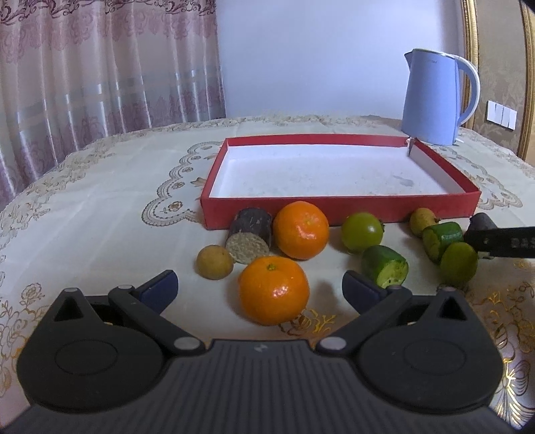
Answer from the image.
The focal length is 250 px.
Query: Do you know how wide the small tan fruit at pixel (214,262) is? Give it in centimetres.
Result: 2.7
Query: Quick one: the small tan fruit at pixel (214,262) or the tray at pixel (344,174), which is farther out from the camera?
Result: tray
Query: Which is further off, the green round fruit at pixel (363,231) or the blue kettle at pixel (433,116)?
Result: blue kettle
